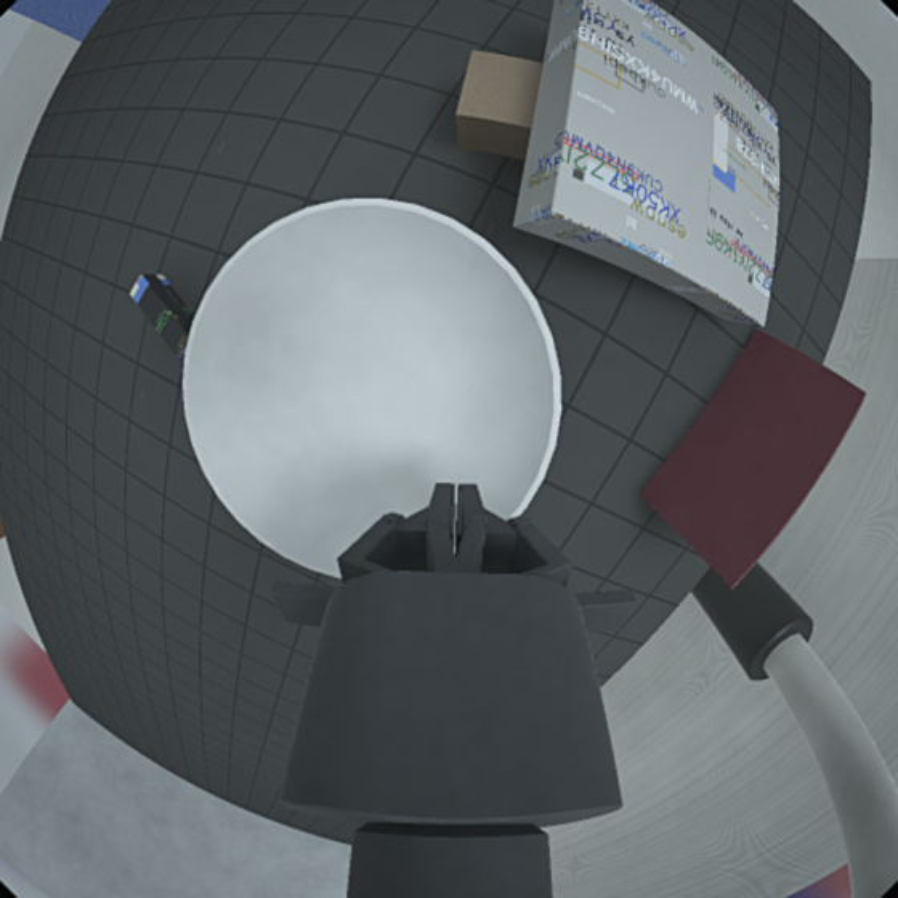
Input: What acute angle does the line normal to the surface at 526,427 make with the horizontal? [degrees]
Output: 35
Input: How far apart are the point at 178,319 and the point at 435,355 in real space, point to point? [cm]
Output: 15.0
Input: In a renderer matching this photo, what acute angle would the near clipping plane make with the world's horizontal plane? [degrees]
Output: 19
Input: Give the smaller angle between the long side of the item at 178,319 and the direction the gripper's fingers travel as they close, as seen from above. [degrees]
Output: 46
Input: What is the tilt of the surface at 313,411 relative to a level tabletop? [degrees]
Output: 1
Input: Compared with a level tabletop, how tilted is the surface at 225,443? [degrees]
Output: 55
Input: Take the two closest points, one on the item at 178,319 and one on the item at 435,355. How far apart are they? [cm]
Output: 2.0
